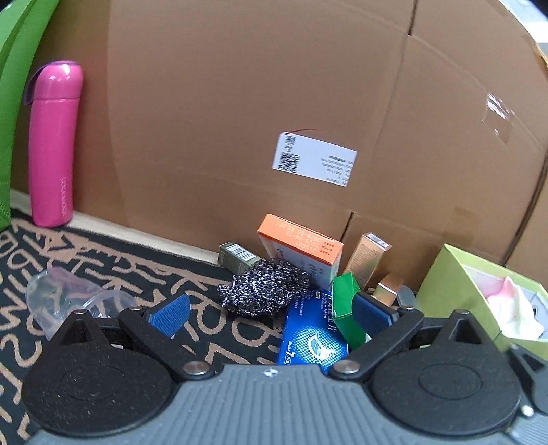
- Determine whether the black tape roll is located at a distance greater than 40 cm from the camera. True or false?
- I can't spot any black tape roll.
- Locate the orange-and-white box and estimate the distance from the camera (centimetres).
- [301, 253], 18.0 cm
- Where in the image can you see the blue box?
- [313, 334]
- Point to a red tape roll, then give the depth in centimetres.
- I don't see the red tape roll anywhere in the frame.
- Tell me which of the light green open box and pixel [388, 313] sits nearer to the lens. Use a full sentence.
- Between the light green open box and pixel [388, 313], the one that comes first in depth is pixel [388, 313].
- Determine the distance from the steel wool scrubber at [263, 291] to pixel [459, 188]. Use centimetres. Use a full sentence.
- The distance separating the steel wool scrubber at [263, 291] and pixel [459, 188] is roughly 26.0 cm.
